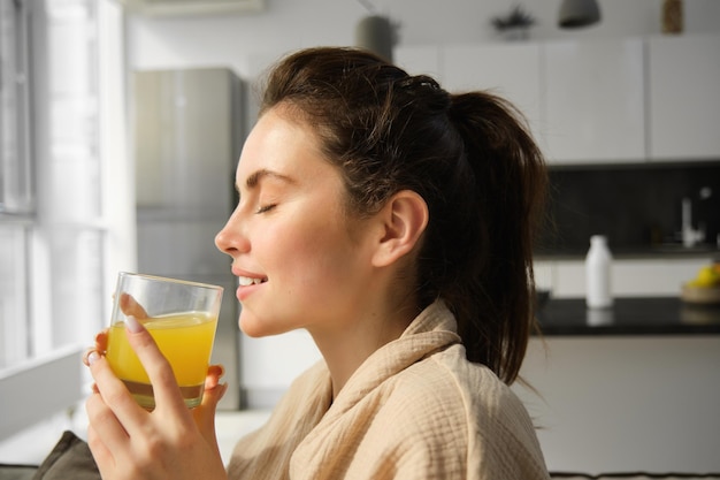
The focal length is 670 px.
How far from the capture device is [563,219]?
5.09 meters

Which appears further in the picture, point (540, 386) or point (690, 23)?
point (690, 23)

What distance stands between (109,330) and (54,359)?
8.73ft

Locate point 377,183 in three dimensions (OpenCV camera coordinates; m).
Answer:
(0.03, -0.08, 0.96)

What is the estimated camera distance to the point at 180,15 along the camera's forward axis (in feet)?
16.6

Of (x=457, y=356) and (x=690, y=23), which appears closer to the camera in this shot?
(x=457, y=356)

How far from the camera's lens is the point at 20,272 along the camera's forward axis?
406cm

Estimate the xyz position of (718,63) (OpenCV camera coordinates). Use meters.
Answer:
(2.38, -1.17, 4.46)

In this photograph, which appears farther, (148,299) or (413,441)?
(148,299)

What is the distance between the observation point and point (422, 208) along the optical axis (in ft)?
3.15

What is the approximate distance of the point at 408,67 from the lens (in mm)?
4598

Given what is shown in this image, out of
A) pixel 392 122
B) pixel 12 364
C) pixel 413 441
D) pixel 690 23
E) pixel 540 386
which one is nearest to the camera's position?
pixel 413 441

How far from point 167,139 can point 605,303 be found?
3105 mm

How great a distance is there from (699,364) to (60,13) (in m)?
4.28

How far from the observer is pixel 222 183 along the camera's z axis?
4.48 meters

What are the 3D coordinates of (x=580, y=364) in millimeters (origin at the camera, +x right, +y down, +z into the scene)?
(783, 442, 2391)

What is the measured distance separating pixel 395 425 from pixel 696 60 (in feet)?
15.0

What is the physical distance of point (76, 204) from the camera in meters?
4.53

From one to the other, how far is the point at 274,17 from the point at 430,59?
1281mm

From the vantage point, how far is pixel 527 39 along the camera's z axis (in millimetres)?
4801

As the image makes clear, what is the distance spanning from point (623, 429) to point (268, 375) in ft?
9.22

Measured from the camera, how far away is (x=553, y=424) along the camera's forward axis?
7.95 ft

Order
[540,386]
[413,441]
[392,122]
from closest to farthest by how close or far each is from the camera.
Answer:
1. [413,441]
2. [392,122]
3. [540,386]
